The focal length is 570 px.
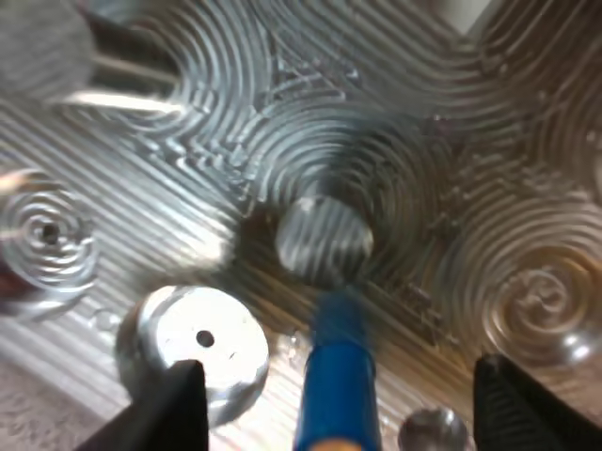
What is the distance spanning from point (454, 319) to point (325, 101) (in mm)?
63

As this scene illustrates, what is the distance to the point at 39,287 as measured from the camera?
6.11 inches

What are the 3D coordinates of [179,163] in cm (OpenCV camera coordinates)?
(-3.2, -1.8, 14.3)

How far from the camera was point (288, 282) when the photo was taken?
14.7 centimetres

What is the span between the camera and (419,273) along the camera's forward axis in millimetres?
143

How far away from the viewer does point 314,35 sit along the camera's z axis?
5.17 inches

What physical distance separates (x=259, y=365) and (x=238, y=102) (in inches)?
2.73

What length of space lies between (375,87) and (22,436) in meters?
0.19

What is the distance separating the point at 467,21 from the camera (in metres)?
0.13

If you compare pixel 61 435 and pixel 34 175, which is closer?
pixel 34 175

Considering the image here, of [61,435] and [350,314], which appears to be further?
[61,435]

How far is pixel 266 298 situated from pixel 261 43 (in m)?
0.06

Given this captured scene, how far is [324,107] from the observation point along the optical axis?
0.448 feet

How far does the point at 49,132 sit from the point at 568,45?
0.12 metres

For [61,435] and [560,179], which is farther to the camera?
[61,435]

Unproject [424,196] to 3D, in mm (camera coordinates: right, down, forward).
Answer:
(28, -9, 138)

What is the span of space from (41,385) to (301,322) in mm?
127

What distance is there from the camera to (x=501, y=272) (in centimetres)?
14.2

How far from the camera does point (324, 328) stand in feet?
0.49

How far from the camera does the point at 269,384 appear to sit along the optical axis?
0.509ft

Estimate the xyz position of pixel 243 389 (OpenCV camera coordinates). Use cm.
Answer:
(-1.8, 4.2, 15.7)
